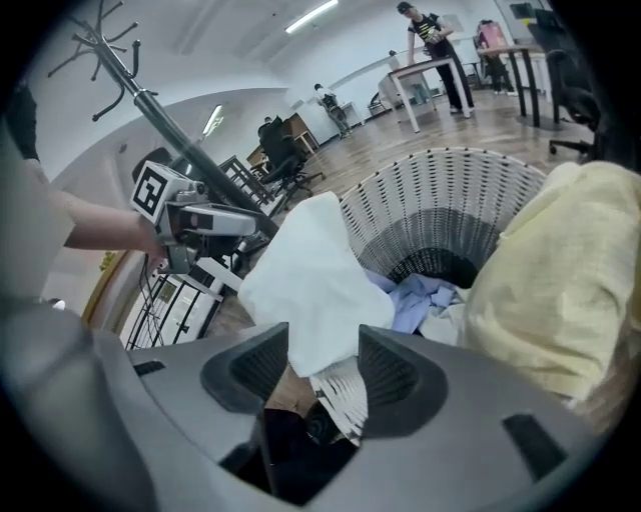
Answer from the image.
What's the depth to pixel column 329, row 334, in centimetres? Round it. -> 14 centimetres
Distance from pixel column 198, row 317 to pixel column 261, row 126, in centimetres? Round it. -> 255 centimetres
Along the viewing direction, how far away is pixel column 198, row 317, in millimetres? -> 1231 millimetres
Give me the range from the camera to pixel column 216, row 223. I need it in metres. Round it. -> 0.17 metres
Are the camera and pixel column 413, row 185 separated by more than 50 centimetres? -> No
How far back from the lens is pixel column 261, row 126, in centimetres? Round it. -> 169 centimetres
